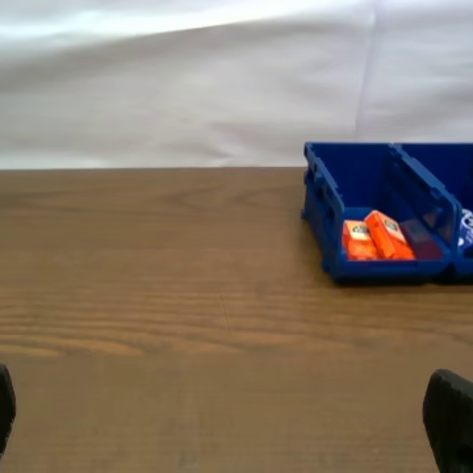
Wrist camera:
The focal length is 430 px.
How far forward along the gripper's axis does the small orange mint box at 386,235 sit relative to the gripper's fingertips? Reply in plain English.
29.4 cm in the pointing direction.

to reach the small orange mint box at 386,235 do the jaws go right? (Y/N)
Y.

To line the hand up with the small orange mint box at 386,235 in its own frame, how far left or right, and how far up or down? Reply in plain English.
The gripper should go 14.6 cm to the right and 10.1 cm down.

